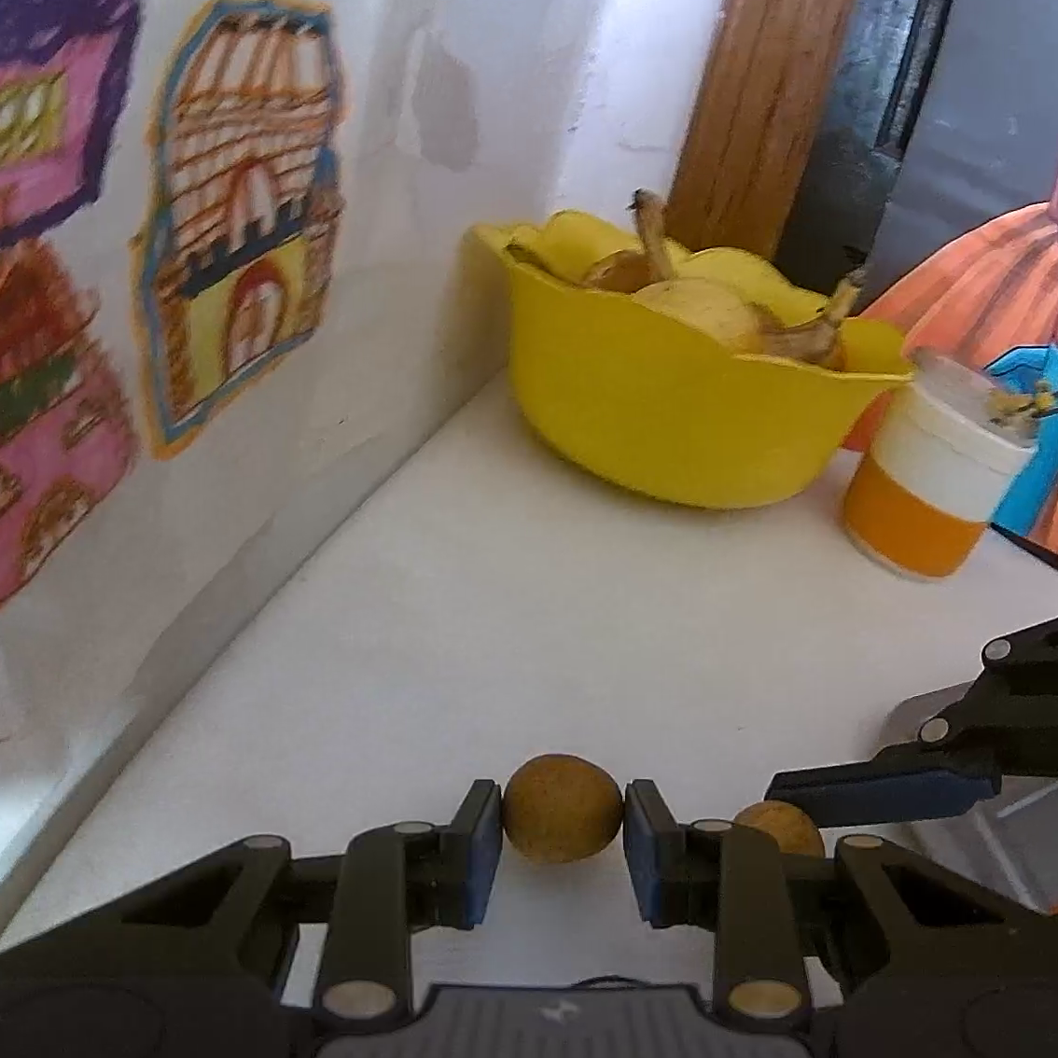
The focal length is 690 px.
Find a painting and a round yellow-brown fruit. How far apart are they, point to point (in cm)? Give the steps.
Painting: at (237, 239), depth ≈ 12.1 cm
Round yellow-brown fruit: at (563, 807), depth ≈ 14.7 cm
Offset in the image plane ≈ 14.3 cm
Depth offset = 14.7 - 12.1 = 2.6 cm
Distance = √(offset in the image plane² + depth offset²) = √(14.3² + 2.6²) = 14.5 cm
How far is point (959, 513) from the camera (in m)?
0.293
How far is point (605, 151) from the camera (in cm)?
35.0
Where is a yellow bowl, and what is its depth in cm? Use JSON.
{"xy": [636, 395], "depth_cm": 25.3}
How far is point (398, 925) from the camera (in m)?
0.077
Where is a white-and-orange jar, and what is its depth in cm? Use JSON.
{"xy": [937, 470], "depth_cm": 28.6}
